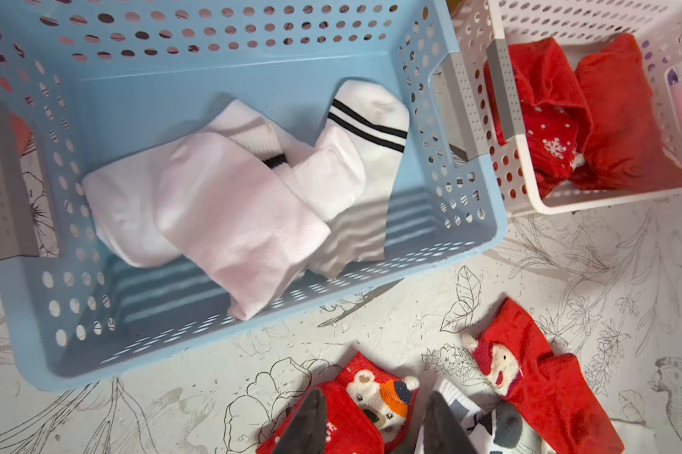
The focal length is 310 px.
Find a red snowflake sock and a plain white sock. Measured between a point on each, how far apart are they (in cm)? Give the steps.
Red snowflake sock: at (536, 379), depth ≈ 32.0 cm
Plain white sock: at (232, 216), depth ≈ 21.4 cm
Gap in the image plane ≈ 30.3 cm
Depth gap = 32.0 − 21.4 = 10.6 cm
Distance = √(gap in the image plane² + depth gap²) = √(30.3² + 10.6²) = 32.1 cm
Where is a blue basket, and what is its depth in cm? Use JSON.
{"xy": [117, 55], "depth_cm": 23.0}
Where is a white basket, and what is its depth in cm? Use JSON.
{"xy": [527, 7], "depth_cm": 32.0}
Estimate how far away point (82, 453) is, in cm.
21.2
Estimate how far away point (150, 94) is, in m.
0.251
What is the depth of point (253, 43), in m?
0.260
